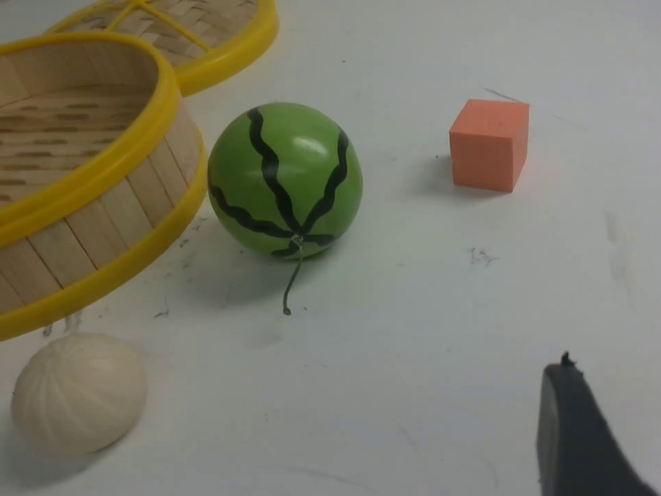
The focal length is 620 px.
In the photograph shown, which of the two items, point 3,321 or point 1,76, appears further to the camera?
point 1,76

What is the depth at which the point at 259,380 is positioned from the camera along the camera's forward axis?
0.285m

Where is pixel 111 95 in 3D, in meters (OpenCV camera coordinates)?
(-0.150, -0.105, 0.449)

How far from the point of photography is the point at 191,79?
19.31 inches

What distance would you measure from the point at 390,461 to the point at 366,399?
0.031m

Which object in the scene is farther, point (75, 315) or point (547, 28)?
point (547, 28)

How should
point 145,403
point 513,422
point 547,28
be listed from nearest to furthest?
point 513,422
point 145,403
point 547,28

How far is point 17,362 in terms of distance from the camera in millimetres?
327

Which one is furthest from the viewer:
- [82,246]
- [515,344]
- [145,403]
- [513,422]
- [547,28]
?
[547,28]

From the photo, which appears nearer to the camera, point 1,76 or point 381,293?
point 381,293

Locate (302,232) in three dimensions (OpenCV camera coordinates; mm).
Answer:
(-13, -7, 302)

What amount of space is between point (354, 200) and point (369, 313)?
5.8 centimetres

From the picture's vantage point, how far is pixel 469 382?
25.8 centimetres

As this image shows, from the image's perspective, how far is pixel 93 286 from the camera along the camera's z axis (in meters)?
0.344

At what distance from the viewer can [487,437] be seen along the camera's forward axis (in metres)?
0.239

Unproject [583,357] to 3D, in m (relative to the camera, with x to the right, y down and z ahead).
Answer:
(0.106, 0.046, 0.254)

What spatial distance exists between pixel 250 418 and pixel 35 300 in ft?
0.454

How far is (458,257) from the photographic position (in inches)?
12.29

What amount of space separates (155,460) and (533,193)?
0.748ft

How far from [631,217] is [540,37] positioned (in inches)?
7.91

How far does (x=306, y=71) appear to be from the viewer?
48.7 centimetres

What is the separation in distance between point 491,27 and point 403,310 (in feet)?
0.933

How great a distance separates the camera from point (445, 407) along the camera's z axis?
253 mm
